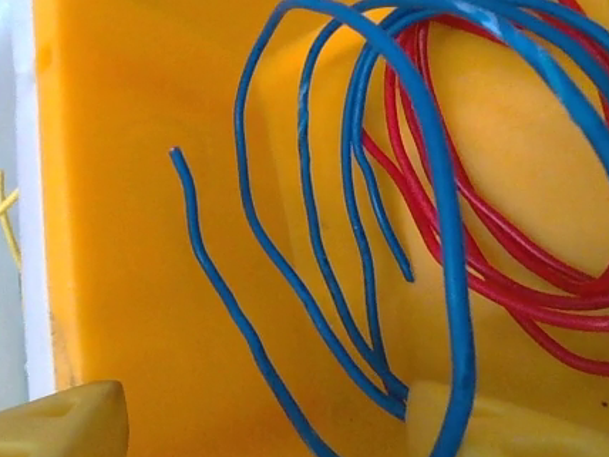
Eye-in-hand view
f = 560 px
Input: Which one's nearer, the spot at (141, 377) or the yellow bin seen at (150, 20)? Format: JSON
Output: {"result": "spot at (141, 377)"}
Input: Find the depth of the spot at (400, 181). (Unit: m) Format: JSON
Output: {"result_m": 0.14}
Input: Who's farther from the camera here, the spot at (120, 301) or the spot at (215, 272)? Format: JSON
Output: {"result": "spot at (215, 272)"}
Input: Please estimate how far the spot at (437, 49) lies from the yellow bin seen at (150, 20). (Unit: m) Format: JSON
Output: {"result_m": 0.08}
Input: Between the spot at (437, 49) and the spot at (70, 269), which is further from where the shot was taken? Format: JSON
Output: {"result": "spot at (437, 49)"}
